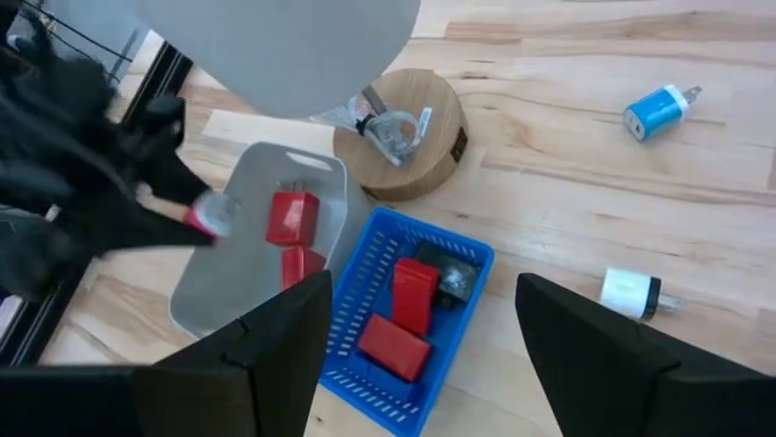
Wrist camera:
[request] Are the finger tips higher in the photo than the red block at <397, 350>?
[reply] yes
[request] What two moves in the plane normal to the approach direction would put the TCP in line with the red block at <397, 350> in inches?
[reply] left 0.1 / down 6.6
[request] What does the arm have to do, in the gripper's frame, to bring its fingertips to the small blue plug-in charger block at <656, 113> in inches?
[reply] right 8.0 / up 1.0 / forward 8.9
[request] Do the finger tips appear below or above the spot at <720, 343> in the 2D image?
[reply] above
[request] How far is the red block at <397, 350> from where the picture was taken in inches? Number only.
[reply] 13.3
